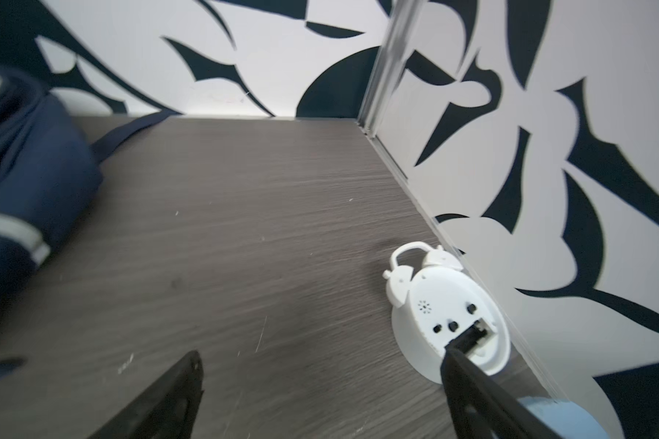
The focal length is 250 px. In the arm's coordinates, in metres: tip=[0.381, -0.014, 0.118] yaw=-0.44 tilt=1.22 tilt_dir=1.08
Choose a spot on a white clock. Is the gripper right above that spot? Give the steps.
White clock: at (445, 315)
Spot straight below the gripper: (297, 410)
Offset right in the image ≈ 0.116 m
Offset up in the image ≈ 0.058 m
Image right, in the arm's axes = (cos(yaw), sin(yaw)) = (cos(-0.44), sin(-0.44)) = (0.905, -0.426)
Image up, in the arm's axes = (-sin(yaw), cos(yaw)) = (0.426, 0.905)
Move = offset right × image right + offset up × image up = 0.116 × (0.905, -0.426) + 0.058 × (0.426, 0.905) = (0.130, 0.003) m
Target = tip + move = (0.381, -0.014) + (0.130, 0.003) = (0.511, -0.011) m
Length of the move = √(0.130² + 0.003²) = 0.130 m
Lined up (within 0.02 m)? 0.130 ≥ 0.02, so no
